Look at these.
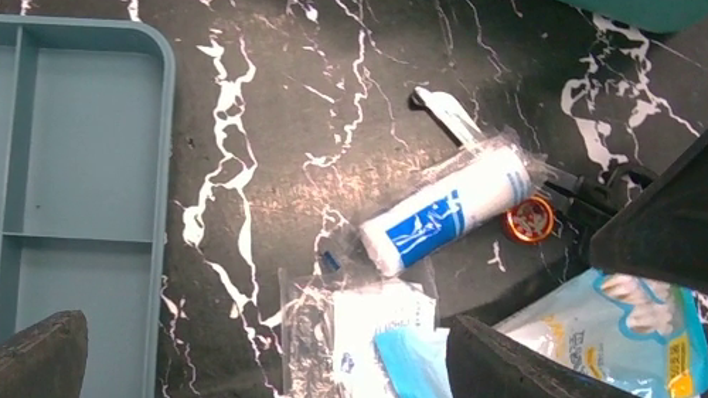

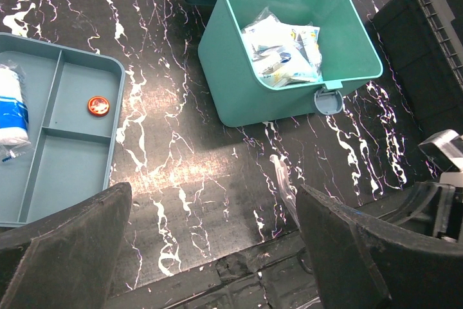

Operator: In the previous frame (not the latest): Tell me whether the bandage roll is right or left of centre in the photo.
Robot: right
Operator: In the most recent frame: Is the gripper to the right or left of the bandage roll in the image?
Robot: right
